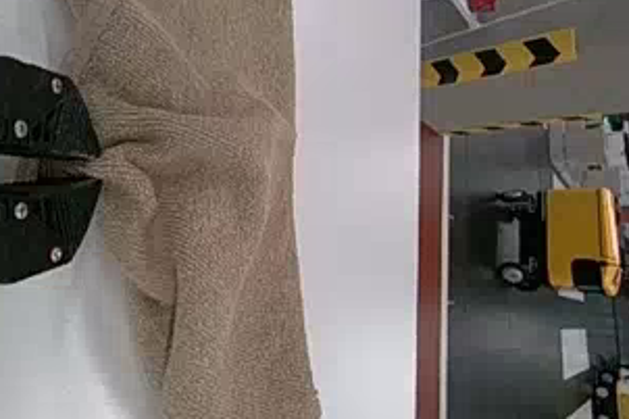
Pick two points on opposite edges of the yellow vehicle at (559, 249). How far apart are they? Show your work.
Physical size: about 71.9 cm
Opposite edges: (558, 191), (560, 289)
Size in the image = sqrt((560 - 558)^2 + (289 - 191)^2) = 98 px
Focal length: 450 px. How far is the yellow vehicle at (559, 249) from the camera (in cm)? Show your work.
Distance = focal length * physical size / size in the image = 450 * 71.9 / 98 = 330.2 cm
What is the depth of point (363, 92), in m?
0.42
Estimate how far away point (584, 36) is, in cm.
169.5
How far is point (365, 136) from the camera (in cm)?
41.5
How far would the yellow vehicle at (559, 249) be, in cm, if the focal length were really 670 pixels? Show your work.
Distance = focal length * physical size / size in the image = 670 * 71.9 / 98 = 491.6 cm
